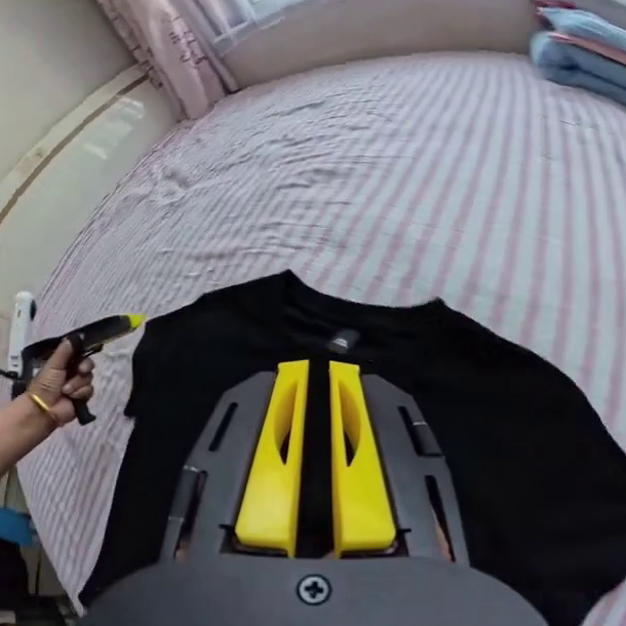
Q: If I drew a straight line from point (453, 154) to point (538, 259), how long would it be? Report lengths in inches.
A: 10.1
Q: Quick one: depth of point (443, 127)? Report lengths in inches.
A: 19.2
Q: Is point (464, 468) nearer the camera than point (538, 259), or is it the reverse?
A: point (464, 468)
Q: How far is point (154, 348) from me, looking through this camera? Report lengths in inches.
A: 18.7
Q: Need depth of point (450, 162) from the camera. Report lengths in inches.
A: 16.7
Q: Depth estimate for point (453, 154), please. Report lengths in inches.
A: 17.0
